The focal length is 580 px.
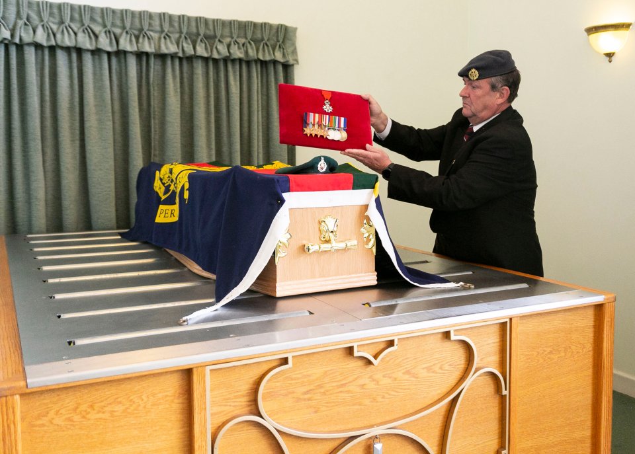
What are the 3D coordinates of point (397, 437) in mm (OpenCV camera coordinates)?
(170, 448, 1229)

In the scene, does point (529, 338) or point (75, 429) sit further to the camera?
point (529, 338)

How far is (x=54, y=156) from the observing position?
269cm

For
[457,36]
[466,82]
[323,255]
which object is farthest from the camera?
[457,36]

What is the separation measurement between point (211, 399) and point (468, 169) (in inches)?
45.4

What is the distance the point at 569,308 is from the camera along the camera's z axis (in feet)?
4.63

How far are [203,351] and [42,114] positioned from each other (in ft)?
6.82

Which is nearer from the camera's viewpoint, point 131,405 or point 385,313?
point 131,405

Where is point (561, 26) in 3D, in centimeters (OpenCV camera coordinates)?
(122, -101, 289)

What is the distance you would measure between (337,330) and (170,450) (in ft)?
1.23

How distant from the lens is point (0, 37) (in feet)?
8.04

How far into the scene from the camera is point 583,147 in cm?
281

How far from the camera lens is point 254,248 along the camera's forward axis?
134cm

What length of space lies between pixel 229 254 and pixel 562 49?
2280 millimetres

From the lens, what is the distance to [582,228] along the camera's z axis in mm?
2840

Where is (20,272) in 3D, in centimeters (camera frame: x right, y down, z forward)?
(-88, 14, 171)

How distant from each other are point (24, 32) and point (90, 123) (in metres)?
0.46

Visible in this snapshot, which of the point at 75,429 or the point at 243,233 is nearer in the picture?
the point at 75,429

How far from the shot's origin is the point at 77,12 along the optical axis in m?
2.58

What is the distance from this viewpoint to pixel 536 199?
10.1 feet

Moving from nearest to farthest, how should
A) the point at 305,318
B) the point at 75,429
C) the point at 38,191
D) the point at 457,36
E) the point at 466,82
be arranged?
the point at 75,429
the point at 305,318
the point at 466,82
the point at 38,191
the point at 457,36

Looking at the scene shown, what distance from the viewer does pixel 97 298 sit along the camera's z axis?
1.41m

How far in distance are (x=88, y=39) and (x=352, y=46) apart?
1.43m
